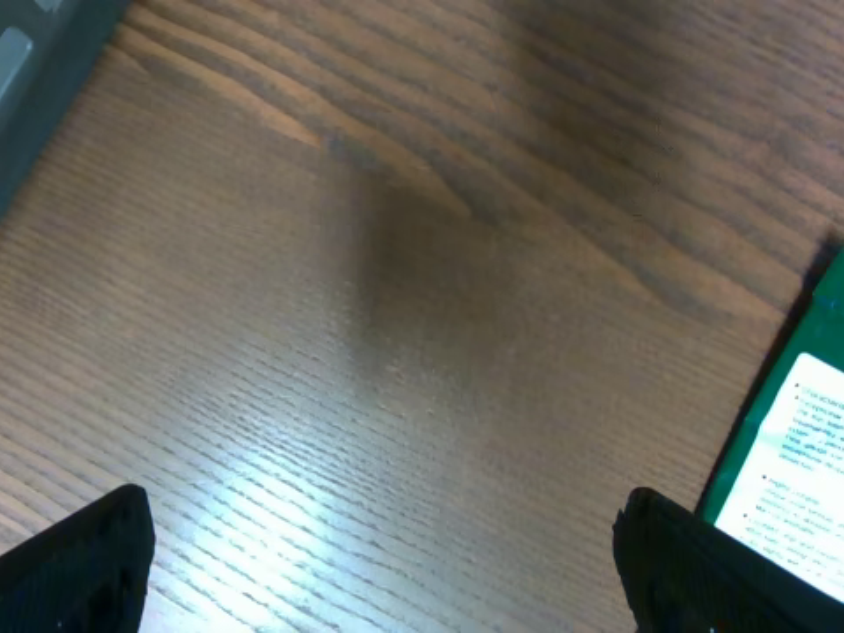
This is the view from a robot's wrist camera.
Operator: I need the approach-axis distance from the fingertips to the green package seen at [823, 491]. Give it in m. Format: JSON
Robot: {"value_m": 0.083}
Operator: Must the jaws be moved left so they line up with the green package seen at [823, 491]? Format: JSON
Robot: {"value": false}
